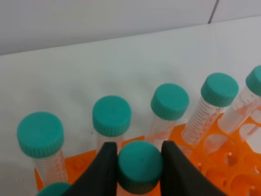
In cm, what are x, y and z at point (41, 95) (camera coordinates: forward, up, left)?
(27.4, 0.5, 10.1)

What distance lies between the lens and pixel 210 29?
15.58 inches

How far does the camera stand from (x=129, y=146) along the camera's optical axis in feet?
0.363

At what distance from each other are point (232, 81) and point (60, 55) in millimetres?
232

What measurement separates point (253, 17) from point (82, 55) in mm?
315

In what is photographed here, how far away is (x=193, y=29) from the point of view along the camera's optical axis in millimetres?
390

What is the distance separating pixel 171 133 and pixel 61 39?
0.725 ft

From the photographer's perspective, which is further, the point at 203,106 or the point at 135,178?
the point at 203,106

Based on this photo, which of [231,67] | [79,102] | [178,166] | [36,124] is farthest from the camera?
[231,67]

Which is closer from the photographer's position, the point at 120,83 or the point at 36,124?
the point at 36,124

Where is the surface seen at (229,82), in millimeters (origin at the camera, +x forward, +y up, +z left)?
(142, 10, -55)

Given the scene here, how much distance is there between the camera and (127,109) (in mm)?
120

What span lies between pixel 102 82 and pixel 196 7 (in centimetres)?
20.3

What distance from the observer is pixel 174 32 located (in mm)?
379

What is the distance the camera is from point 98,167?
0.291 feet

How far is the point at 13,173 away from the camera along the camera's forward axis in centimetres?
22.1

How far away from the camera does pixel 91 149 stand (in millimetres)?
243

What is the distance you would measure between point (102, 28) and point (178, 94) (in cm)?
24.6

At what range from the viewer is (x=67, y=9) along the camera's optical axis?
0.304 meters

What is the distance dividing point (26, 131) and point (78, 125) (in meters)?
0.151

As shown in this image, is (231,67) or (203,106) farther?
(231,67)

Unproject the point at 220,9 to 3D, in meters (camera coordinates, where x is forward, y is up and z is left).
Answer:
(0.410, 0.148, -0.143)

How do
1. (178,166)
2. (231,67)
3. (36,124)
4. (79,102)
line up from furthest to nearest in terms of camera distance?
(231,67) → (79,102) → (36,124) → (178,166)
